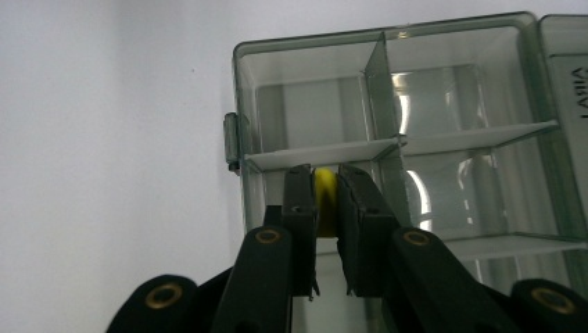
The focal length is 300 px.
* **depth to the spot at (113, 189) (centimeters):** 16.4
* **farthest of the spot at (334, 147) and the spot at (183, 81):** spot at (183, 81)
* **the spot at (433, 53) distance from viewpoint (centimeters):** 14.8
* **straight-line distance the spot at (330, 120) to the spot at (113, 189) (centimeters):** 12.5
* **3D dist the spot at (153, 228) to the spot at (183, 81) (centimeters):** 8.3
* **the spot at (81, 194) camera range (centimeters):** 16.5
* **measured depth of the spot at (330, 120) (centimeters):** 16.5
